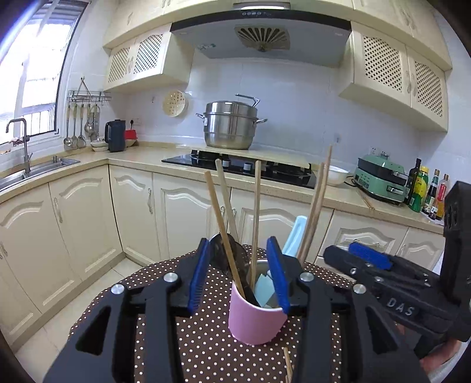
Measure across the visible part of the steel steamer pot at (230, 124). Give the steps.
Actual size ≈ 29.3 cm
Edge pixels: (203, 134), (257, 116)
Size in the image = √((257 - 203)² + (134 - 116)²) = 57 px
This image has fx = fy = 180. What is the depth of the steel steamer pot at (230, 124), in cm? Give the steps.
Distance from the camera = focal length × actual size / size in the image = 180 × 29.3 / 57 = 92.5 cm
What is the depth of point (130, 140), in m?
1.322
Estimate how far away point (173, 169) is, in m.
0.761
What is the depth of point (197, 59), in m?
1.084
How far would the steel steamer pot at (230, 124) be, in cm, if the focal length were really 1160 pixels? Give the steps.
Distance from the camera = focal length × actual size / size in the image = 1160 × 29.3 / 57 = 596.3 cm
